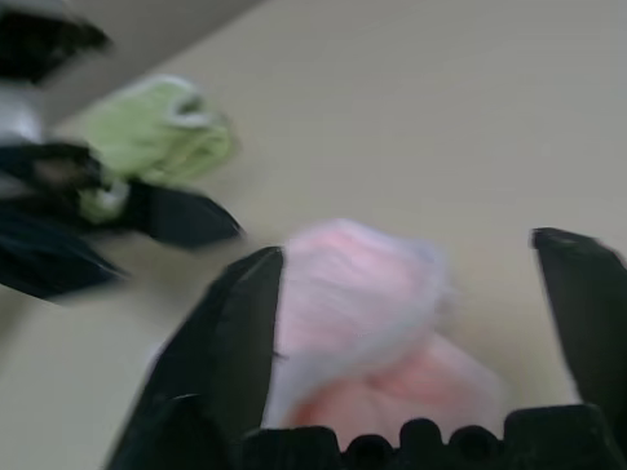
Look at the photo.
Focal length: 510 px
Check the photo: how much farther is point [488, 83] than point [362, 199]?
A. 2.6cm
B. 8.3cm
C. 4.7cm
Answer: B
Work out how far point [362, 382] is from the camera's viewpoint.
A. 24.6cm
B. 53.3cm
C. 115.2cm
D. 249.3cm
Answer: A
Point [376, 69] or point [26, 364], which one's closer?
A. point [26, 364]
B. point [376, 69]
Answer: A
